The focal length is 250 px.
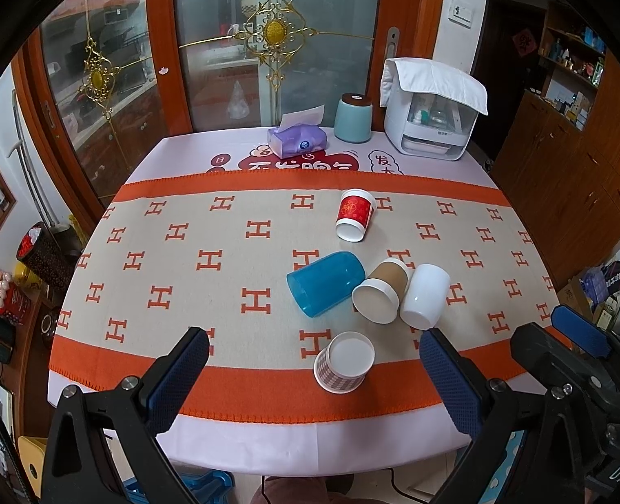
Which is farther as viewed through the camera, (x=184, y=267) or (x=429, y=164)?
(x=429, y=164)

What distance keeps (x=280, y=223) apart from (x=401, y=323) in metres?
0.284

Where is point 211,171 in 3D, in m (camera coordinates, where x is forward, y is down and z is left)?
(0.578, -0.204, 0.249)

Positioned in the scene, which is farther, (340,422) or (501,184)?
(501,184)

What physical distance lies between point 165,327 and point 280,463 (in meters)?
0.263

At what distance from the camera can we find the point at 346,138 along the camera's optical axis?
682mm

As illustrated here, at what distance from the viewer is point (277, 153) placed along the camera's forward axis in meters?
0.612

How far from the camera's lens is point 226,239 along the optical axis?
445 mm

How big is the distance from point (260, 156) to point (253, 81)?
0.944 ft

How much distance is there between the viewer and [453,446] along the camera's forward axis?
9.33 inches

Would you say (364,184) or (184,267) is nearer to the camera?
(184,267)

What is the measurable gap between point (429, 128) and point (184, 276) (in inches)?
27.12

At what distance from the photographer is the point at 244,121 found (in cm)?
75.5

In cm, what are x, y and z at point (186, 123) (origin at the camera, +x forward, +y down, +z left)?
(70.6, -44.2, 42.2)

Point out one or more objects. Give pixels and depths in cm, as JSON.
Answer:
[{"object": "teal canister", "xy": [353, 117], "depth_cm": 62.2}, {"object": "brown paper cup", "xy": [381, 296], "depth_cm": 32.5}, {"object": "cloth", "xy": [435, 79], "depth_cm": 46.8}, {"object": "blue plastic cup", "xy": [326, 283], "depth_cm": 33.7}, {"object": "white cup", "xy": [426, 296], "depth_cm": 33.3}, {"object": "red paper cup", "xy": [354, 220], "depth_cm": 41.5}]

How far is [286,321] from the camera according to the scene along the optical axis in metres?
0.358

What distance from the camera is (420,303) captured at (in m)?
0.328

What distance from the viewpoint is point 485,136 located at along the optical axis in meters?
2.216
